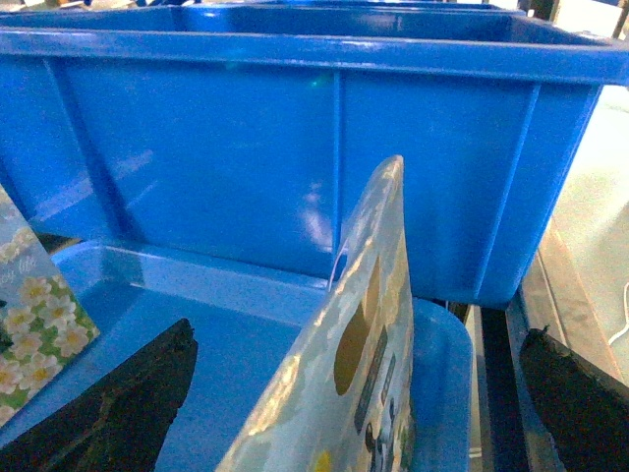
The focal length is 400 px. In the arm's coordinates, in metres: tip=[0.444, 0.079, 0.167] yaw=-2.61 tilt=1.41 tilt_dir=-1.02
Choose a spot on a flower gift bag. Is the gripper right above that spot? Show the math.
Flower gift bag: pixel (359, 365)
Spot straight below the gripper: (358, 334)
Offset right in the image ≈ 0.000 m
Offset up in the image ≈ -0.002 m
Image right, in the arm's axes = (cos(yaw), sin(yaw)) = (cos(-2.61), sin(-2.61)) = (-0.862, -0.507)
Image up, in the arm's axes = (-sin(yaw), cos(yaw)) = (0.507, -0.862)
Move = offset right × image right + offset up × image up = 0.000 × (-0.862, -0.507) + (-0.002) × (0.507, -0.862) = (-0.001, 0.002) m
Target = tip + move = (0.444, 0.079) + (-0.001, 0.002) = (0.443, 0.081) m
Distance to move = √((-0.001)² + 0.002²) = 0.002 m
Lined up (within 0.02 m)? 0.002 < 0.02, so yes
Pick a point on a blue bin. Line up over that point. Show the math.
Blue bin: pixel (296, 147)
Spot straight below the gripper: (358, 334)
Offset right in the image ≈ -0.031 m
Offset up in the image ≈ 0.157 m
Image right, in the arm's axes = (cos(yaw), sin(yaw)) = (cos(-2.61), sin(-2.61)) = (-0.862, -0.507)
Image up, in the arm's axes = (-sin(yaw), cos(yaw)) = (0.507, -0.862)
Move = offset right × image right + offset up × image up = -0.031 × (-0.862, -0.507) + 0.157 × (0.507, -0.862) = (0.106, -0.120) m
Target = tip + move = (0.444, 0.079) + (0.106, -0.120) = (0.550, -0.041) m
Distance to move = √(0.106² + (-0.120)²) = 0.160 m
Lined up before the move (within 0.02 m)? 0.160 ≥ 0.02, so no
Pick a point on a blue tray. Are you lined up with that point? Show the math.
Blue tray: pixel (198, 315)
Spot straight below the gripper: (358, 334)
Offset right in the image ≈ -0.118 m
Offset up in the image ≈ 0.129 m
Image right, in the arm's axes = (cos(yaw), sin(yaw)) = (cos(-2.61), sin(-2.61)) = (-0.862, -0.507)
Image up, in the arm's axes = (-sin(yaw), cos(yaw)) = (0.507, -0.862)
Move = offset right × image right + offset up × image up = -0.118 × (-0.862, -0.507) + 0.129 × (0.507, -0.862) = (0.167, -0.051) m
Target = tip + move = (0.444, 0.079) + (0.167, -0.051) = (0.611, 0.028) m
Distance to move = √(0.167² + (-0.051)²) = 0.175 m
Lined up (within 0.02 m)? 0.175 ≥ 0.02, so no
